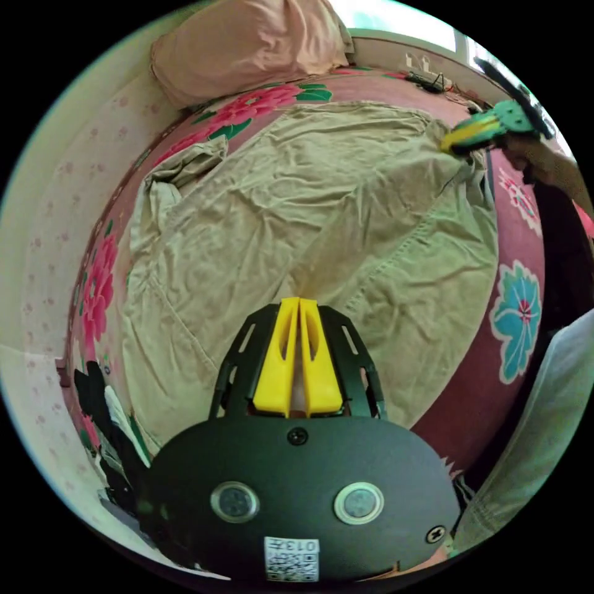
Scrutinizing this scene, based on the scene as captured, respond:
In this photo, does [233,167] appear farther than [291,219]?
Yes

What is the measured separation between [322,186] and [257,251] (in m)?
0.130

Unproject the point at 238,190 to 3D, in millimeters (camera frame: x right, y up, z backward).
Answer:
(-103, 188, -251)

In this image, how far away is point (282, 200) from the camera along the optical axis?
21.9 centimetres

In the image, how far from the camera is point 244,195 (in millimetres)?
241

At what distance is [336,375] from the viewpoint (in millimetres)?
73

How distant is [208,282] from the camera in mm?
222

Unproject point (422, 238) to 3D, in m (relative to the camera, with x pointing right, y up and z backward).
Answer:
(0.122, 0.063, -0.140)

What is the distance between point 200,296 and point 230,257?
69 millimetres

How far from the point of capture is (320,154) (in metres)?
0.231

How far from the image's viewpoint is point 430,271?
129mm

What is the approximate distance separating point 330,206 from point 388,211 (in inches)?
2.75

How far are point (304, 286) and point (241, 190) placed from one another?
21.1cm

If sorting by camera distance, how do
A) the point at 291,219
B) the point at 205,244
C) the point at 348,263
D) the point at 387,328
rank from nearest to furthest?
1. the point at 387,328
2. the point at 348,263
3. the point at 291,219
4. the point at 205,244

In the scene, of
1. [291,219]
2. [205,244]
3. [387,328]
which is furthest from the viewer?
[205,244]

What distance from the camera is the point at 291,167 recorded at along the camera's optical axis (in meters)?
0.238

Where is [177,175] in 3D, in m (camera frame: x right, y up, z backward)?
(-0.300, 0.312, -0.298)

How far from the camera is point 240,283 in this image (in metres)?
0.205

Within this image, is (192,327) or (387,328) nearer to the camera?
(387,328)

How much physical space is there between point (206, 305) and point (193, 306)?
0.094 feet

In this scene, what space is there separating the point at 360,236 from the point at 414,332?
0.344ft

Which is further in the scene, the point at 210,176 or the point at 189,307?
the point at 210,176

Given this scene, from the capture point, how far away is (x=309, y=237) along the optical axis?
0.618ft
